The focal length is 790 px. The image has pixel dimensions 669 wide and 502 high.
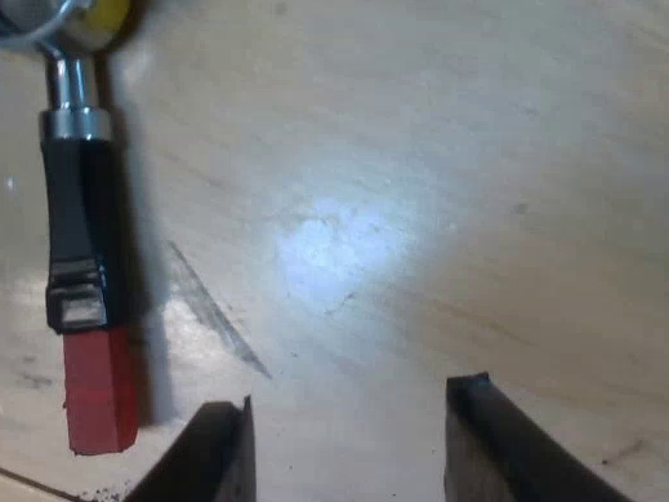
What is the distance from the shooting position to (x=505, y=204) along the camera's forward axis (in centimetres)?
28.5

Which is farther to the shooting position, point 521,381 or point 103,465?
point 103,465

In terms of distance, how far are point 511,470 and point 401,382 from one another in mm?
202

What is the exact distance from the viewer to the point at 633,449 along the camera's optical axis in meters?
0.283

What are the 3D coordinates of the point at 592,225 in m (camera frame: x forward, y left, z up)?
(0.281, -0.091, 0.009)

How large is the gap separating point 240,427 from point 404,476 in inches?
8.21

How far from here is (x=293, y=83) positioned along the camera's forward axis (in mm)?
295

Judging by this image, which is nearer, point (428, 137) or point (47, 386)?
point (428, 137)

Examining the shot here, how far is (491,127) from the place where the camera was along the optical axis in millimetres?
284

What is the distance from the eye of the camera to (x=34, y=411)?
322 millimetres

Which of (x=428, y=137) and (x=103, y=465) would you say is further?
(x=103, y=465)

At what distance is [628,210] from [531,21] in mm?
74

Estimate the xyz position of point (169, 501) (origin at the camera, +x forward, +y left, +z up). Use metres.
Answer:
(0.081, 0.017, -0.026)

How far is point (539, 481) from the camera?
91 millimetres

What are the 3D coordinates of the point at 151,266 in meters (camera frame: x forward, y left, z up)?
(0.309, 0.072, -0.006)

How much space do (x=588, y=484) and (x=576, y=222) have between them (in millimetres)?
202

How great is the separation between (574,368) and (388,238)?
0.082 m

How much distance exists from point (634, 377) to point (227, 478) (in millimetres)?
226

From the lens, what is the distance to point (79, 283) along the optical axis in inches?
11.37

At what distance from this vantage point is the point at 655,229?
0.910ft

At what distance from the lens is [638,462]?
0.283 meters
